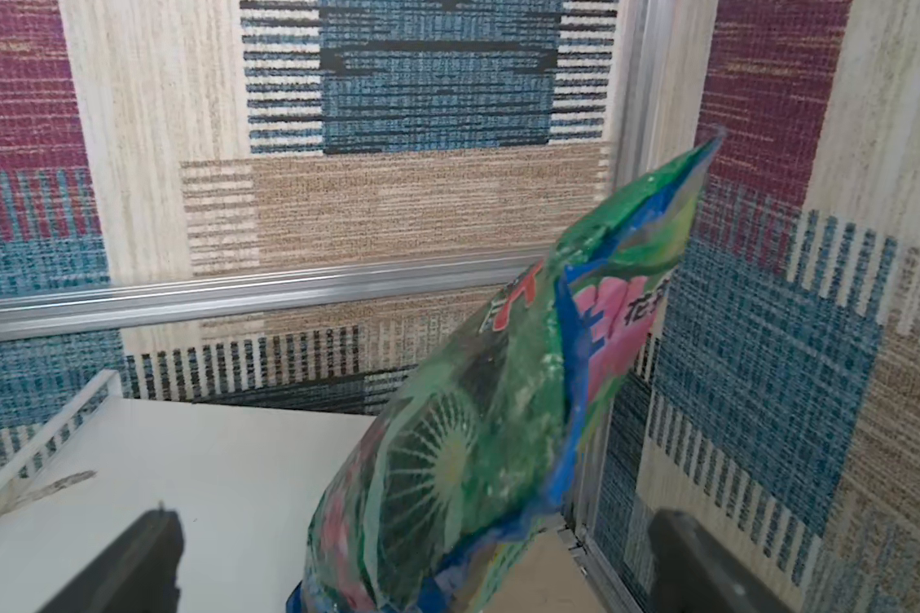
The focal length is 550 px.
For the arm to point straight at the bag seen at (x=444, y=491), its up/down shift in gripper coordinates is 2 inches down.
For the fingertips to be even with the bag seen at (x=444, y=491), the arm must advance 2 inches.
